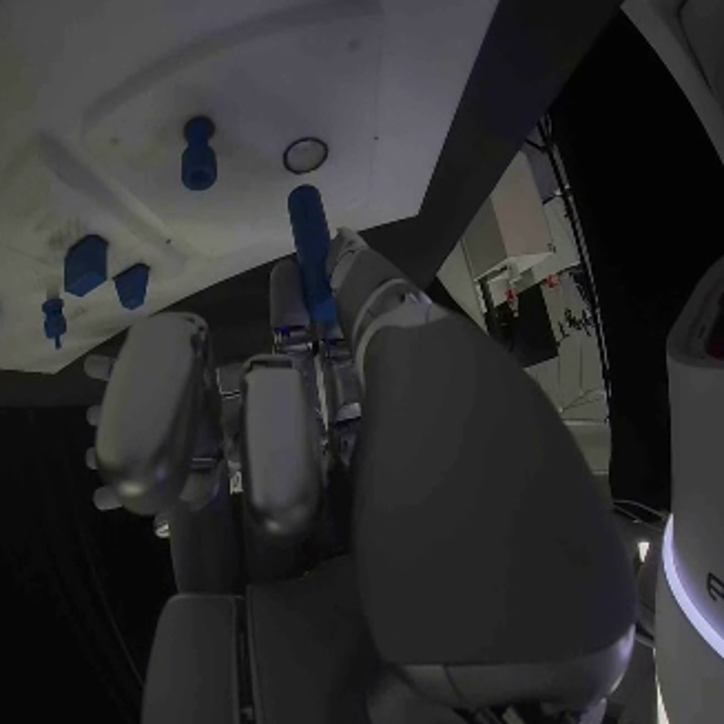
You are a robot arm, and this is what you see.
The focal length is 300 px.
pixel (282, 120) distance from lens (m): 0.108
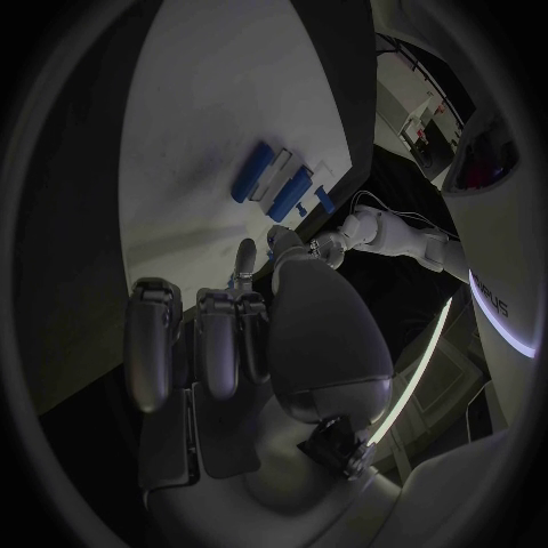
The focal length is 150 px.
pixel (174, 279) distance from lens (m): 0.160
